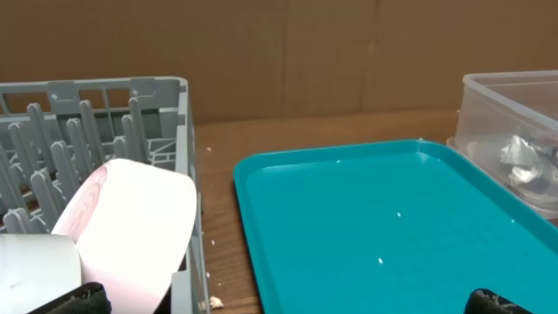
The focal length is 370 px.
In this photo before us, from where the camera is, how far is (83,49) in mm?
522

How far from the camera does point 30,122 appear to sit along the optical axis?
46.4cm

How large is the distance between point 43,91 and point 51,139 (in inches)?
2.39

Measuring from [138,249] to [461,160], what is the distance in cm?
42.4

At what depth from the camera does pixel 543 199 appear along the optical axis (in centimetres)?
39.4

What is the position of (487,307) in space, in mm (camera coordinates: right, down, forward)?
(49, 35, 83)

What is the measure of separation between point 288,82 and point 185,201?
16.37 inches

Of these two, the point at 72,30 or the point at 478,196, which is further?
the point at 72,30

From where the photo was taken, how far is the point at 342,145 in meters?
0.55

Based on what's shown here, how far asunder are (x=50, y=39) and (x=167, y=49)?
0.491ft

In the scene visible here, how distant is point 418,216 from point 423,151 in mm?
152

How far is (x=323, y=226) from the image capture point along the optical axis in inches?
14.87

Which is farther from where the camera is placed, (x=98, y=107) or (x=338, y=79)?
(x=338, y=79)

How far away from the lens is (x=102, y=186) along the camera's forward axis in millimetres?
215

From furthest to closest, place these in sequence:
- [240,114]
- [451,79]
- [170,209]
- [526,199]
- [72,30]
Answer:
[451,79], [240,114], [72,30], [526,199], [170,209]

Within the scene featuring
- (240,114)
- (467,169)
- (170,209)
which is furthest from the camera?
(240,114)

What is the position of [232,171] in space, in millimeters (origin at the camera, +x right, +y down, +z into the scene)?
(-60, 19, 478)

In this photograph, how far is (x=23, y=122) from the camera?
1.521 feet

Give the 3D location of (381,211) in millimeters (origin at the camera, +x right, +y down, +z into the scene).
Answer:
(112, 60, 401)

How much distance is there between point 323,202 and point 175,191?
0.717ft

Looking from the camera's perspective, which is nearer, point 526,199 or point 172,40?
point 526,199

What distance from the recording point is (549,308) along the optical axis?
28.8 centimetres

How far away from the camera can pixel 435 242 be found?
14.05 inches
